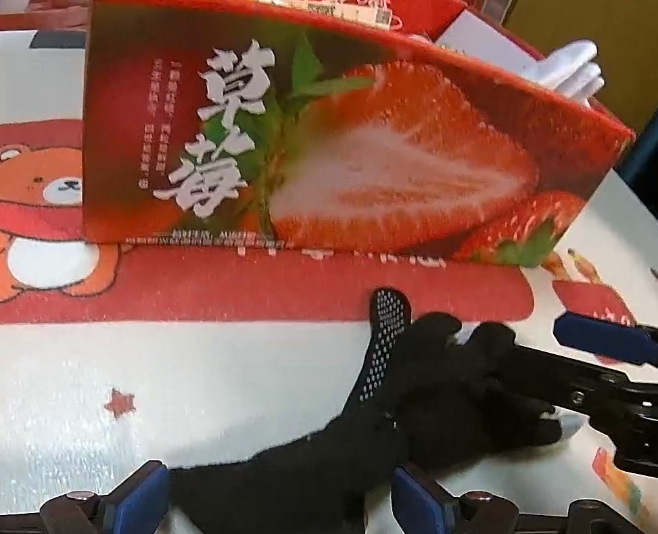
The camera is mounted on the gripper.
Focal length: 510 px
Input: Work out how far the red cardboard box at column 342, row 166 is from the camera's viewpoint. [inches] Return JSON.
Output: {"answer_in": 9.2}
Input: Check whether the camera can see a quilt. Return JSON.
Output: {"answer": false}
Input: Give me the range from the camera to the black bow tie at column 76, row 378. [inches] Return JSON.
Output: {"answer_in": null}
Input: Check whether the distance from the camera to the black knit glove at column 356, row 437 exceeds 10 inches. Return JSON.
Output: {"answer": false}
